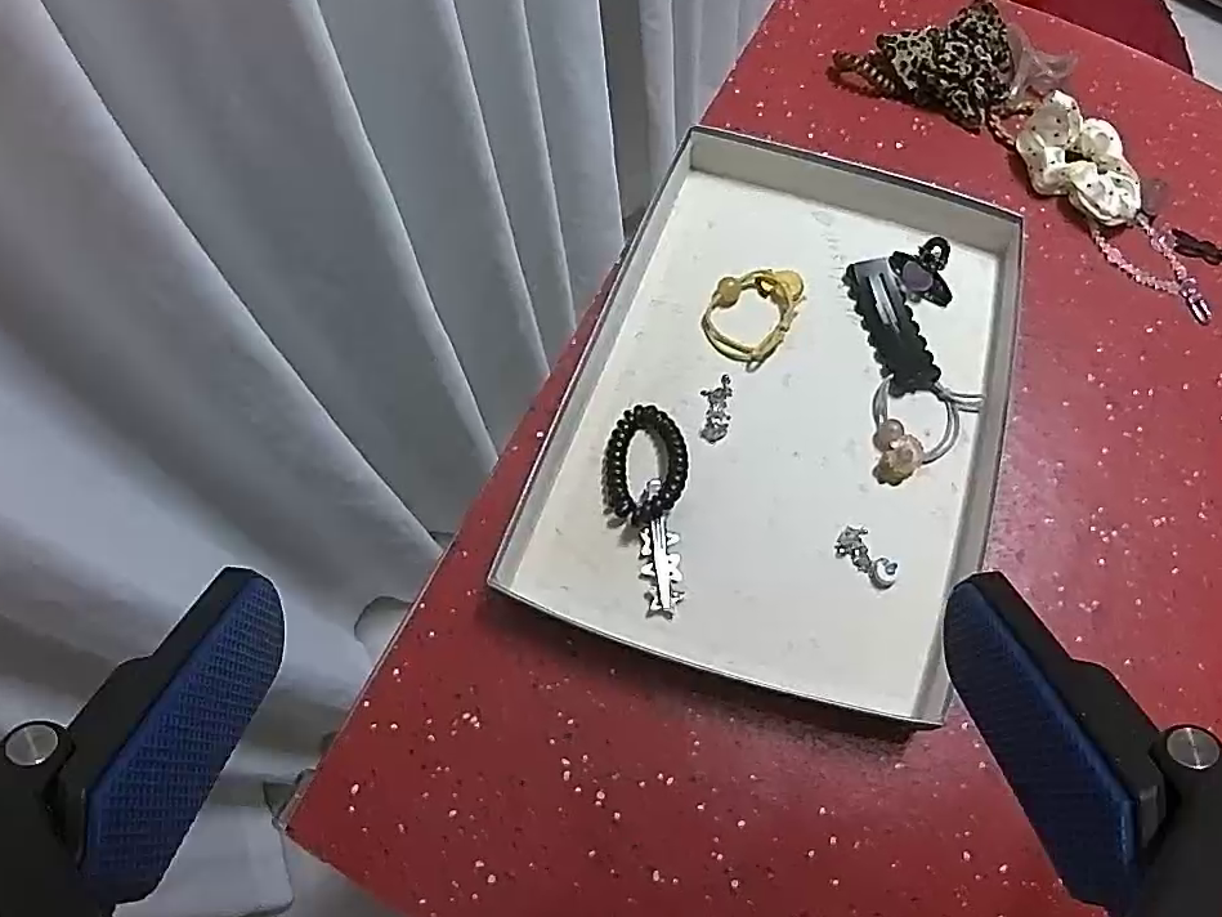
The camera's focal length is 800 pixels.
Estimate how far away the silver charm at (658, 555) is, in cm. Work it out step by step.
True size: about 4.7 cm
Edge pixels: (656, 518), (663, 617)
Apparent size = sqrt((663 - 656)^2 + (617 - 518)^2) = 99 px
Distance = focal length * true size / apparent size = 800 * 4.7 / 99 = 38.0 cm
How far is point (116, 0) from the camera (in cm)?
28.2
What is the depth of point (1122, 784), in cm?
6.1
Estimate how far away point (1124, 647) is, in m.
0.317
